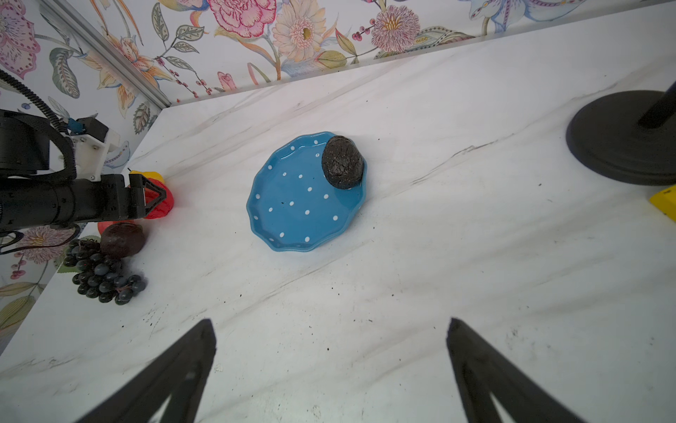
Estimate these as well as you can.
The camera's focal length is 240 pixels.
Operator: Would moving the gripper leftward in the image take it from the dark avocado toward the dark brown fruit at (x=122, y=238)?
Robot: yes
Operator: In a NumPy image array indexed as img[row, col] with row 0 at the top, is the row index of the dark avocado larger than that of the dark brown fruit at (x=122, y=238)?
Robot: no
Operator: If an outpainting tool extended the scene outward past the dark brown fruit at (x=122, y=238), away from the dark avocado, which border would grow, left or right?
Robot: left
